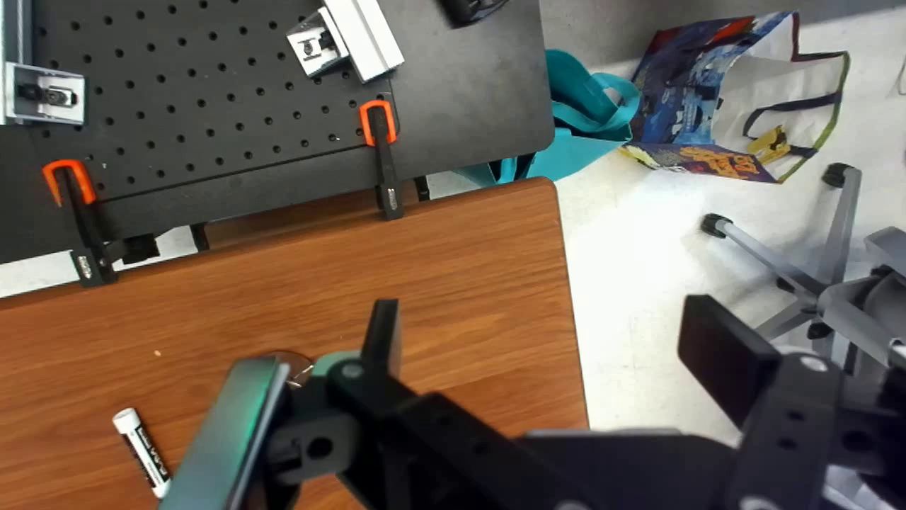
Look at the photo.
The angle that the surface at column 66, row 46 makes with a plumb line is 89 deg.
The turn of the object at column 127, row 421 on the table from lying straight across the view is 73 deg.
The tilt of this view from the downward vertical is 18 deg.
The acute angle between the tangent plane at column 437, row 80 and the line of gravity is 89 deg.
